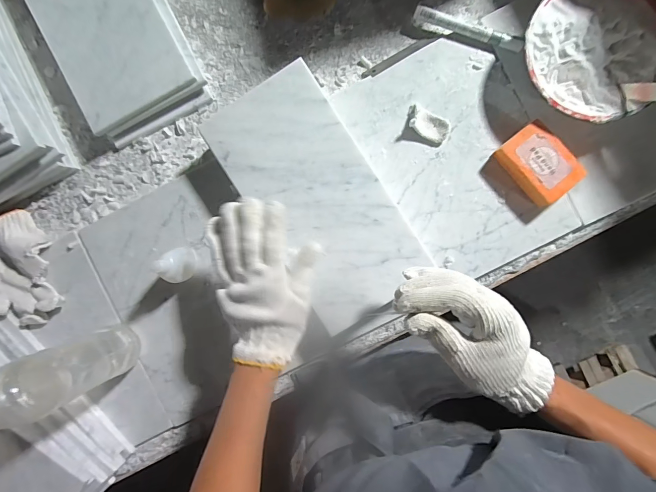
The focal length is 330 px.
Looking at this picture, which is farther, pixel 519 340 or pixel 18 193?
pixel 18 193

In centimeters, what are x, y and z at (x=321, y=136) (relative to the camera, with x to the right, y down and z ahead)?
(-0.7, -13.2, 39.8)

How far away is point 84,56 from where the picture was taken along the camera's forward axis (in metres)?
0.436

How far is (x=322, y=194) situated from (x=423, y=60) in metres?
0.233

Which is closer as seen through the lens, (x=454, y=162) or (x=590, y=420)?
(x=590, y=420)

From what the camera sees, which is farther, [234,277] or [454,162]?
[454,162]

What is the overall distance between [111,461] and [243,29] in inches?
23.85

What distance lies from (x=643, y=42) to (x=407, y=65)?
26.3 centimetres

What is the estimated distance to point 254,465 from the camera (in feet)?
1.015

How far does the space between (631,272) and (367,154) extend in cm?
124.9

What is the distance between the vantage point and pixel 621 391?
1.002m

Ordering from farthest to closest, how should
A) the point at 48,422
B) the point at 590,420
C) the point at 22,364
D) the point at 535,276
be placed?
the point at 535,276
the point at 48,422
the point at 22,364
the point at 590,420

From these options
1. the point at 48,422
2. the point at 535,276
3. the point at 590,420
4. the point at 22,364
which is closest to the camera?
the point at 590,420

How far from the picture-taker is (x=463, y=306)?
0.263m

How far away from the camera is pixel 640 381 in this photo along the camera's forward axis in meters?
0.999

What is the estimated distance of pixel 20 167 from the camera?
41.7cm

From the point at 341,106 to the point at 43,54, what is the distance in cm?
44.6

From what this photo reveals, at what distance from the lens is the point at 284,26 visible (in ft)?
1.502

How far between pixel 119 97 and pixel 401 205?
396mm

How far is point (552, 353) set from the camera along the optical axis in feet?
3.778

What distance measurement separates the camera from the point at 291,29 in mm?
459

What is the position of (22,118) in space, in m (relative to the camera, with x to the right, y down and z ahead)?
(-0.371, -0.154, 0.402)

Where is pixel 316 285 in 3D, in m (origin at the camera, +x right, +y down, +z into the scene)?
(-0.014, 0.047, 0.391)
